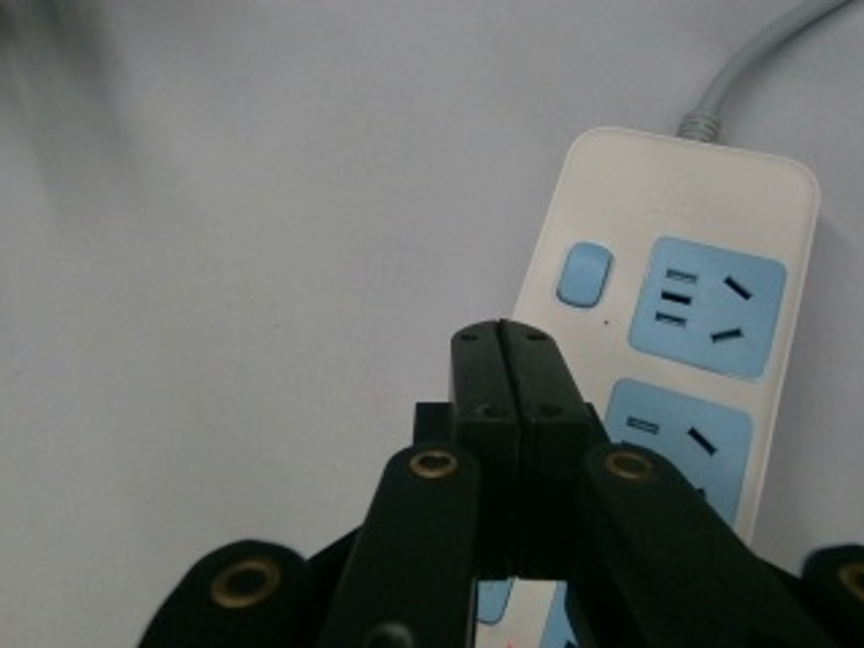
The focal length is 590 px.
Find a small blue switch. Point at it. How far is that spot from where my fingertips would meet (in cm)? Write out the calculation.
Where the fingertips would meet: at (482, 358), depth ~ 11.2 cm
Small blue switch: at (589, 260), depth ~ 16.3 cm
Forward = object depth - fingertip depth = 16.3 - 11.2 = 5.1 cm
Right of the fingertips ~ 3.4 cm
Down from the fingertips ~ -2.4 cm
Total distance = sqrt(forward**2 + right**2 + down**2) = sqrt(5.1**2 + 3.4**2 + (-2.4)**2) = 6.6 cm
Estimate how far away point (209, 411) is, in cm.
20.5
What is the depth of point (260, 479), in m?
0.193
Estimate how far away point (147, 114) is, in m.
0.259
